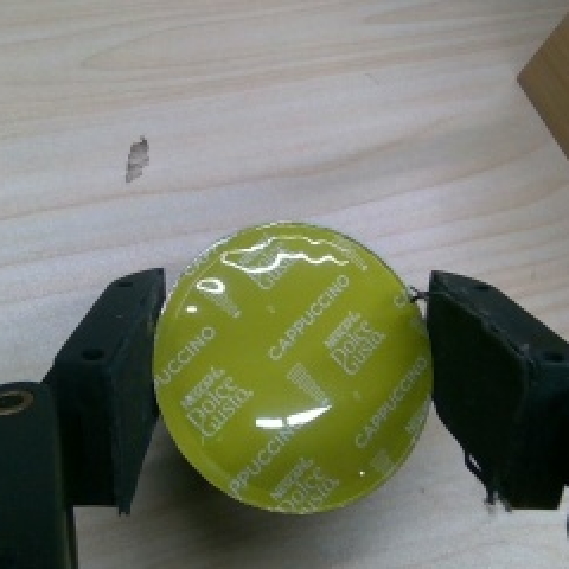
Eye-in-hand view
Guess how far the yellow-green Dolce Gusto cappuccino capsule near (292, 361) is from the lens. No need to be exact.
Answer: I'd say 8 centimetres.
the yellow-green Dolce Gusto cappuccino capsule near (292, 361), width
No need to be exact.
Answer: Best guess: 5 centimetres.
